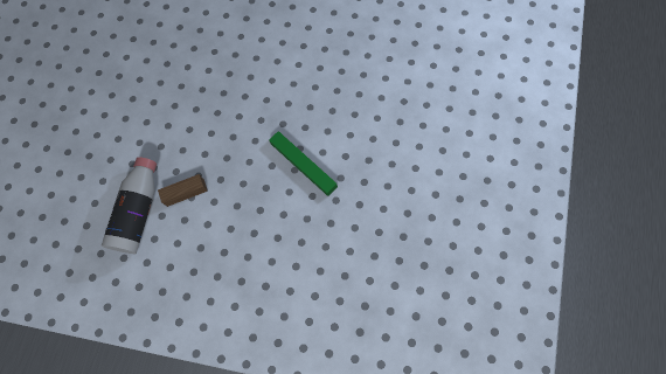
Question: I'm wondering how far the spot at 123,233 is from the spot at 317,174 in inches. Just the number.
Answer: 11.3

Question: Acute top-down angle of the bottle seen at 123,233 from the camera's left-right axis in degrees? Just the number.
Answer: 79

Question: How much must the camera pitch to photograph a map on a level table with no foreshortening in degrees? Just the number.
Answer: 20

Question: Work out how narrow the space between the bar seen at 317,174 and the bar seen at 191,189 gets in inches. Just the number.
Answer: 4.6

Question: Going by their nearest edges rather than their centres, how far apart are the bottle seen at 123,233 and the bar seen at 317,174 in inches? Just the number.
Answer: 6.8

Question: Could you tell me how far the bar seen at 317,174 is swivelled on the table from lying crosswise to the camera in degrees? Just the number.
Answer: 44

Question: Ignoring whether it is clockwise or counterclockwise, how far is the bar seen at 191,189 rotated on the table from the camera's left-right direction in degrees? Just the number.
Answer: 21

